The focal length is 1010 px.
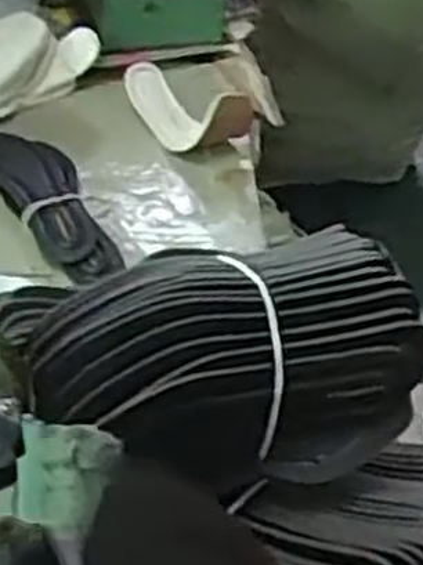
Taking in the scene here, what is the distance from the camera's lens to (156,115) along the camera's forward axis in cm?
120.8

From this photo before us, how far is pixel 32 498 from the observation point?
464 mm

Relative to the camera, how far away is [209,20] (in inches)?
52.65

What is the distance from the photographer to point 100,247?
0.982 meters

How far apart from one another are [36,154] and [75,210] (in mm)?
130

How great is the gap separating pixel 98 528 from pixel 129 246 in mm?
738

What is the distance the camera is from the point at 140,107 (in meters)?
1.208

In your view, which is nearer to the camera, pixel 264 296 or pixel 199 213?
pixel 264 296

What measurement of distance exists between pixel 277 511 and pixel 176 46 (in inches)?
32.12

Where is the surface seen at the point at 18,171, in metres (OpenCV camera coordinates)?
(-0.204, -0.117, 1.070)

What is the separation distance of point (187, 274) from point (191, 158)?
533 mm

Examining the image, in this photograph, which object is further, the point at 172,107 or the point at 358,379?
the point at 172,107

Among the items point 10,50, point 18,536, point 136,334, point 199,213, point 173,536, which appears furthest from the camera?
point 10,50

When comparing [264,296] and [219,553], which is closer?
[219,553]

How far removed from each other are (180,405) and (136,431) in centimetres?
3.0

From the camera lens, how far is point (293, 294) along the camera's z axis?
0.623 meters

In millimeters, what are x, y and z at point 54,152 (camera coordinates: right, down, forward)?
(-174, -143, 1123)

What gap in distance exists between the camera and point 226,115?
43.89 inches

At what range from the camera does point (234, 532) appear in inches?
12.63

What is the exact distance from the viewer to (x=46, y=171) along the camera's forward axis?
3.535 feet

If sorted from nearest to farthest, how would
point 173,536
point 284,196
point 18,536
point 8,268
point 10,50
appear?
1. point 173,536
2. point 18,536
3. point 8,268
4. point 10,50
5. point 284,196

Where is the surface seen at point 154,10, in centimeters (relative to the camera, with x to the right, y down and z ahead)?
(-7.3, -33.9, 129.0)

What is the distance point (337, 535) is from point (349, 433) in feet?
0.213
